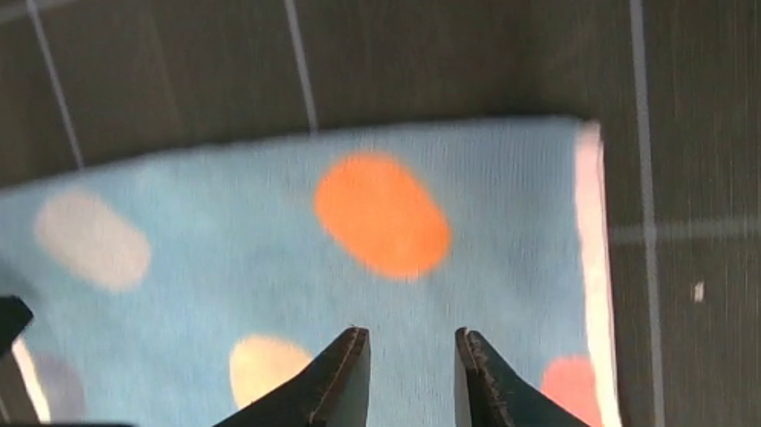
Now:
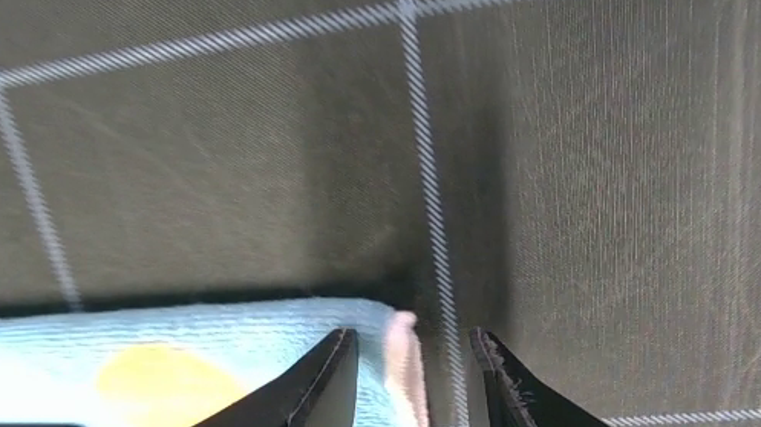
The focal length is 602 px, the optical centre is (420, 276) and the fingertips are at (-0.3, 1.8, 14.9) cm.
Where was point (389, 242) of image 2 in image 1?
[591, 40]
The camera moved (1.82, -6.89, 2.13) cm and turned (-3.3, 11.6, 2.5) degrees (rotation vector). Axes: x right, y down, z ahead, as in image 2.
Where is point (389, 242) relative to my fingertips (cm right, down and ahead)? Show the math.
In image 1: (591, 40)
Lens distortion: small
With the camera's turn undone = (591, 40) rotated by (3.3, -11.6, -2.5) degrees = (456, 3)
Disparity in y = 3 - 242 = -239 px
Pixels from centre = 3 - 276 = -273 px
Depth = (focal length * move down - pixels from centre * move ahead) / disparity = (602 * (-6.89) - (-273) * 2.13) / (-239) = (-4147.78 - (-581.49)) / (-239) = -3566.29 / (-239) = 14.9 cm
Right of the camera = (x - centre x) * depth / focal length = (389 - 420) * 14.9 / 602 = -0.8 cm
Down from the camera = (y - centre y) * depth / focal length = (242 - 276) * 14.9 / 602 = -0.8 cm
Offset = (right, down, depth) - fingertips = (-0.8, -0.8, 14.9) - (-0.3, 1.8, 14.9) = (-0.5, -2.6, 0.0) cm
Would closing now pinch that exact spot? no
